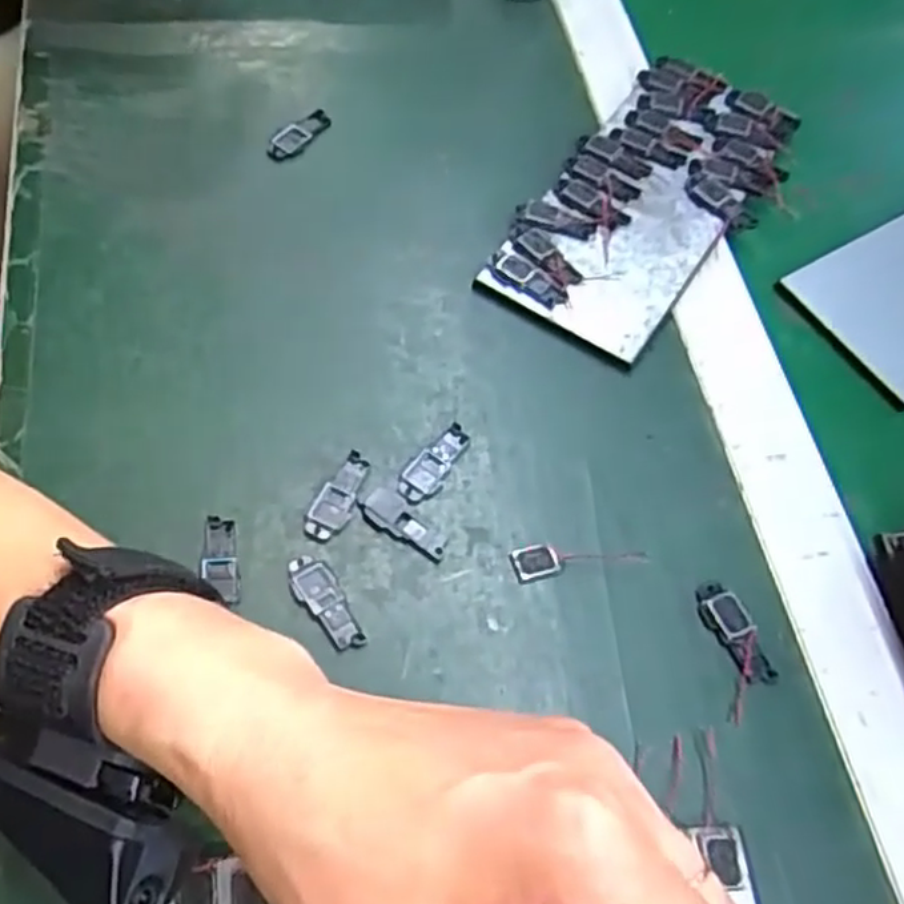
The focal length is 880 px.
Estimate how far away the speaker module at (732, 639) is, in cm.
33.3
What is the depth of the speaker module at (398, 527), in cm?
34.7
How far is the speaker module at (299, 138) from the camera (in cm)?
45.4
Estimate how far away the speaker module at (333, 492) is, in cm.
35.0
